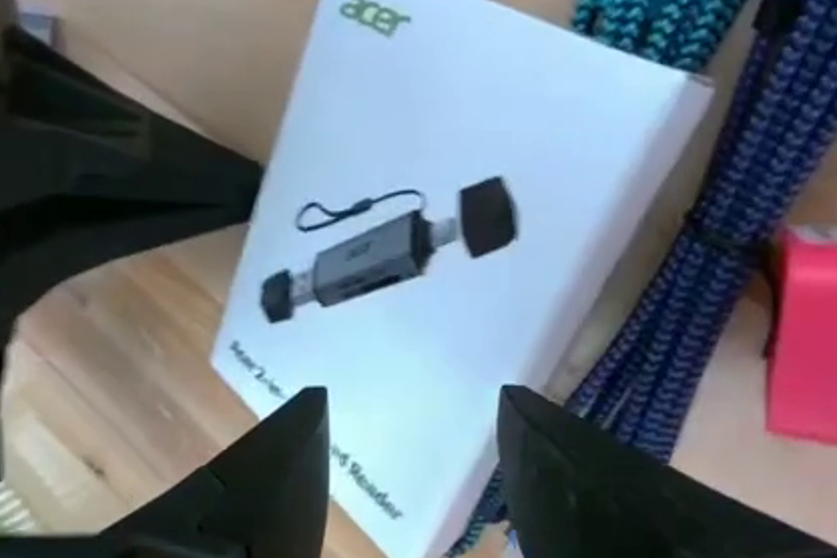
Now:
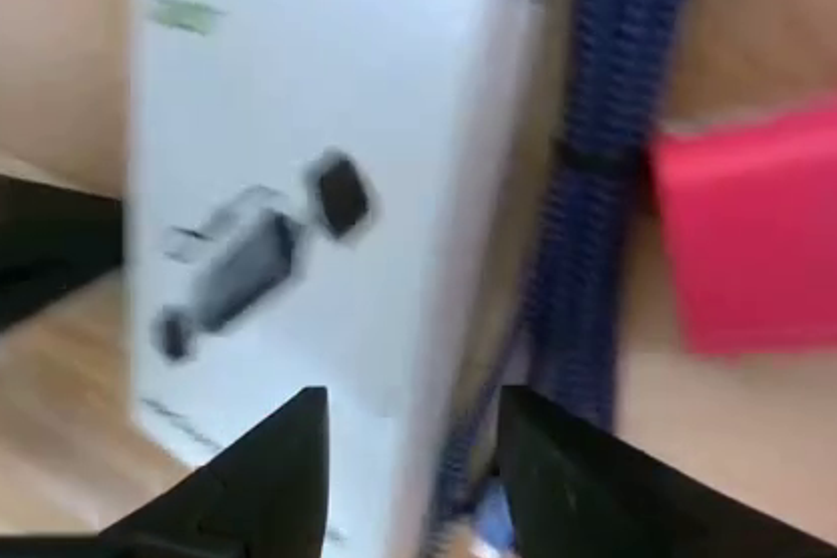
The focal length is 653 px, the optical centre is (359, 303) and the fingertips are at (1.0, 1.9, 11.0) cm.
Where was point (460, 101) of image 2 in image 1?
[628, 166]
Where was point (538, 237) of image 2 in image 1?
[649, 295]
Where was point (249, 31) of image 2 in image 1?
[431, 45]
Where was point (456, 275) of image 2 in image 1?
[574, 310]
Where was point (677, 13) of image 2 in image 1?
[835, 132]
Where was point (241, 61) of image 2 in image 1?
[415, 70]
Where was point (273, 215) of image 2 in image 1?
[418, 219]
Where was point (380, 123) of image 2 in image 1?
[544, 165]
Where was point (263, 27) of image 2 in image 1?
[448, 48]
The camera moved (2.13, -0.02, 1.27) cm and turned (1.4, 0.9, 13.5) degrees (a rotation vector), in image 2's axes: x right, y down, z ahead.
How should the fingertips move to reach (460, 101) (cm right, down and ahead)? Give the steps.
Match in image 1: (628, 166)
Lens distortion: small
With the camera's turn undone = (628, 166) rotated by (-1.4, -0.9, -13.5) degrees = (578, 126)
Disparity in x = 578 - 460 = 118 px
Pixels from centre = 578 - 359 = 219 px
Depth = (focal length * move right - pixels from centre * move ahead) / disparity = (653 * 2.13 - 219 * 1.27) / 118 = (1390.89 - 278.13) / 118 = 1112.76 / 118 = 9.4 cm
Right of the camera = (x - centre x) * depth / focal length = (460 - 359) * 9.4 / 653 = 1.5 cm
Down from the camera = (y - centre y) * depth / focal length = (101 - 303) * 9.4 / 653 = -2.9 cm
Offset = (right, down, depth) - fingertips = (1.5, -2.9, 9.4) - (1.0, 1.9, 11.0) = (0.5, -4.8, -1.6) cm
Would closing now pinch that exact spot? no
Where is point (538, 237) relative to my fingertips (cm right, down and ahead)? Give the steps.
Match in image 1: (649, 295)
Lens distortion: small
With the camera's turn undone = (649, 295) rotated by (-1.4, -0.9, -13.5) degrees = (629, 245)
Disparity in x = 629 - 538 = 91 px
Pixels from centre = 629 - 359 = 270 px
Depth = (focal length * move right - pixels from centre * move ahead) / disparity = (653 * 2.13 - 270 * 1.27) / 91 = (1390.89 - 342.9) / 91 = 1047.99 / 91 = 11.5 cm
Right of the camera = (x - centre x) * depth / focal length = (538 - 359) * 11.5 / 653 = 3.2 cm
Down from the camera = (y - centre y) * depth / focal length = (237 - 303) * 11.5 / 653 = -1.2 cm
Offset = (right, down, depth) - fingertips = (3.2, -1.2, 11.5) - (1.0, 1.9, 11.0) = (2.2, -3.1, 0.5) cm
Would closing now pinch that exact spot? no
